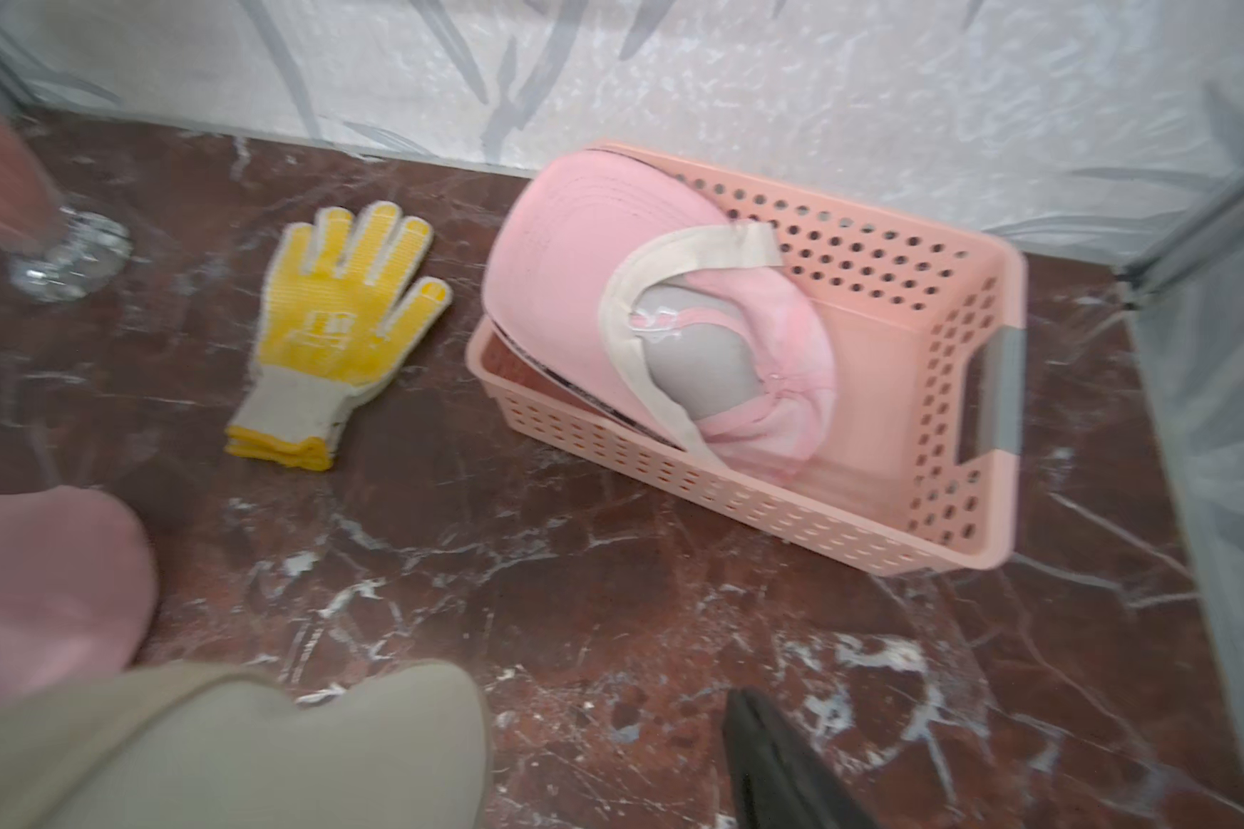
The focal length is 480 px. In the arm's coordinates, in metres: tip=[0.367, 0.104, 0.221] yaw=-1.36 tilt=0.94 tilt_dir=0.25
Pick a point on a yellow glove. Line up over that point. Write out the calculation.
Yellow glove: pixel (333, 340)
Spot straight below the gripper: (598, 700)
Gap right in the image ≈ -0.205 m
Gap up in the image ≈ 0.233 m
Image right, in the arm's axes = (cos(yaw), sin(yaw)) = (cos(-1.36), sin(-1.36)) = (0.209, -0.978)
Image up, in the arm's axes = (-sin(yaw), cos(yaw)) = (0.978, 0.209)
Move = gap right × image right + gap up × image up = -0.205 × (0.209, -0.978) + 0.233 × (0.978, 0.209) = (0.185, 0.249) m
Target = tip + move = (0.367, 0.104) + (0.185, 0.249) = (0.552, 0.353) m
Length of the move = √(0.185² + 0.249²) = 0.310 m
Already lined up (within 0.02 m)? 0.310 ≥ 0.02, so no
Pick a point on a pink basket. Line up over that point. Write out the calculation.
Pink basket: pixel (900, 500)
Spot straight below the gripper: (598, 700)
Gap right in the image ≈ 0.199 m
Gap up in the image ≈ 0.110 m
Image right, in the arm's axes = (cos(yaw), sin(yaw)) = (cos(-1.36), sin(-1.36)) = (0.209, -0.978)
Image up, in the arm's axes = (-sin(yaw), cos(yaw)) = (0.978, 0.209)
Move = gap right × image right + gap up × image up = 0.199 × (0.209, -0.978) + 0.110 × (0.978, 0.209) = (0.149, -0.172) m
Target = tip + move = (0.367, 0.104) + (0.149, -0.172) = (0.516, -0.068) m
Length of the move = √(0.149² + (-0.172)²) = 0.228 m
Already lined up (within 0.02 m)? 0.228 ≥ 0.02, so no
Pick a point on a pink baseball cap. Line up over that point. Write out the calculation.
Pink baseball cap: pixel (609, 229)
Spot straight below the gripper: (598, 700)
Gap right in the image ≈ 0.013 m
Gap up in the image ≈ 0.260 m
Image right, in the arm's axes = (cos(yaw), sin(yaw)) = (cos(-1.36), sin(-1.36)) = (0.209, -0.978)
Image up, in the arm's axes = (-sin(yaw), cos(yaw)) = (0.978, 0.209)
Move = gap right × image right + gap up × image up = 0.013 × (0.209, -0.978) + 0.260 × (0.978, 0.209) = (0.257, 0.042) m
Target = tip + move = (0.367, 0.104) + (0.257, 0.042) = (0.624, 0.146) m
Length of the move = √(0.257² + 0.042²) = 0.260 m
Already lined up (within 0.02 m)? 0.260 ≥ 0.02, so no
